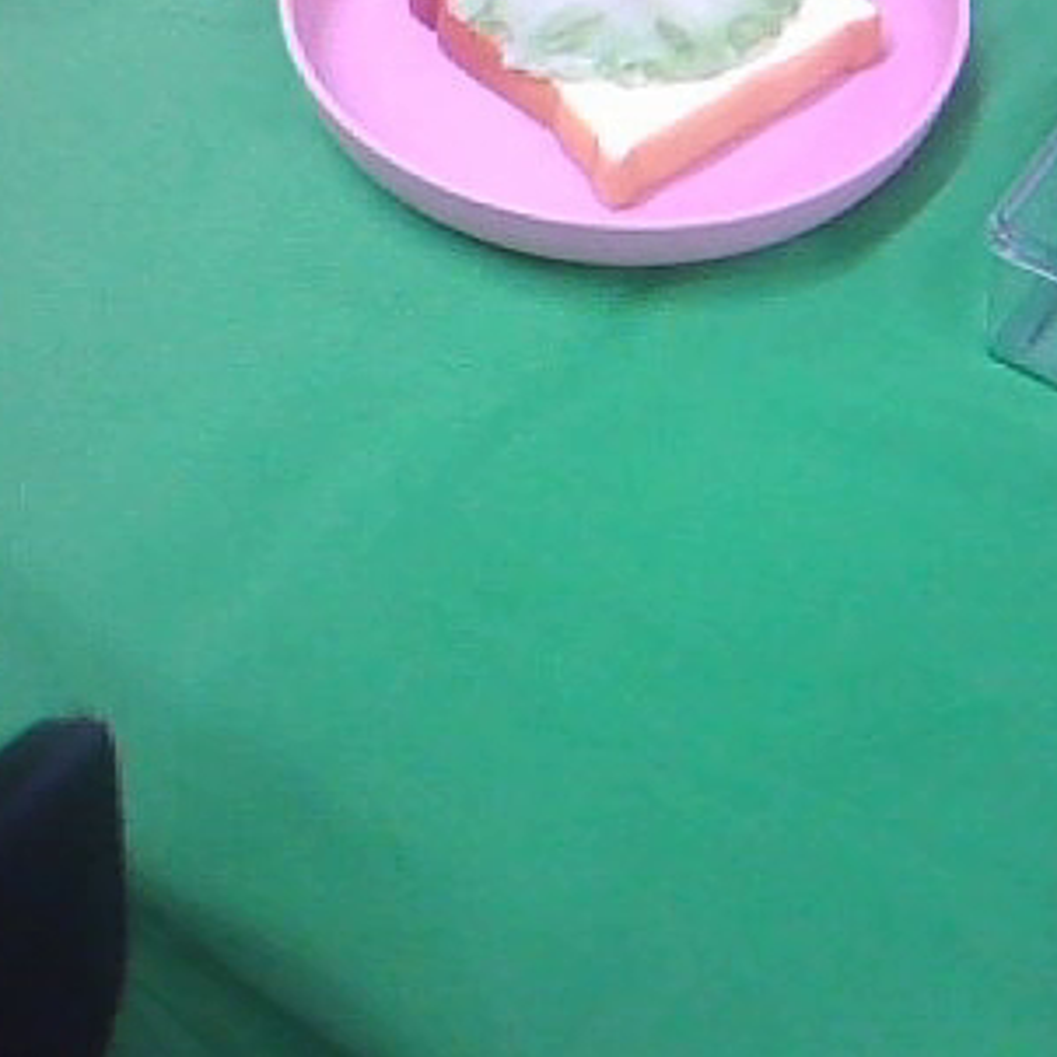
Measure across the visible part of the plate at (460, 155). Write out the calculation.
Actual size ≈ 19.9 cm
Edges: (285, 28), (967, 28)
Size in the image = 967 − 285 = 682 px
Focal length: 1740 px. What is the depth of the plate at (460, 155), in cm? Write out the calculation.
Depth = focal length × actual size ÷ size in the image = 1740 × 19.9 ÷ 682 = 50.8 cm
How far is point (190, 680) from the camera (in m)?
0.395
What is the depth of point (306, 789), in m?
0.378
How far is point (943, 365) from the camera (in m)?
0.460
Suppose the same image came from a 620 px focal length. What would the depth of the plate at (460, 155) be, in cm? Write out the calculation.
Depth = focal length × actual size ÷ size in the image = 620 × 19.9 ÷ 682 = 18.1 cm
